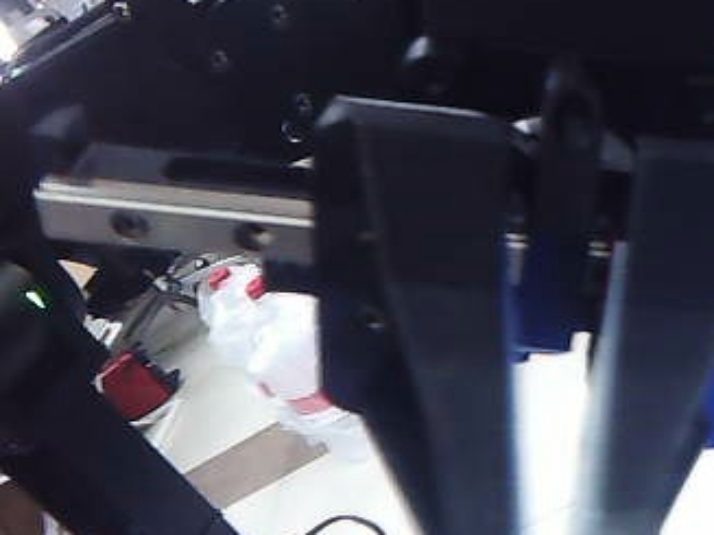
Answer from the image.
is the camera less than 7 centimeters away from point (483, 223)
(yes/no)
no
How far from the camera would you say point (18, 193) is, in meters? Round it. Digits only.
0.34
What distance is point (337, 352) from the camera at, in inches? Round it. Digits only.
6
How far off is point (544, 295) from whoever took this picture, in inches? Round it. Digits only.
7
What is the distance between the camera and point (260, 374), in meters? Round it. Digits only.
2.35
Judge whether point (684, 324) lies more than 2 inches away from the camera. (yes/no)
yes
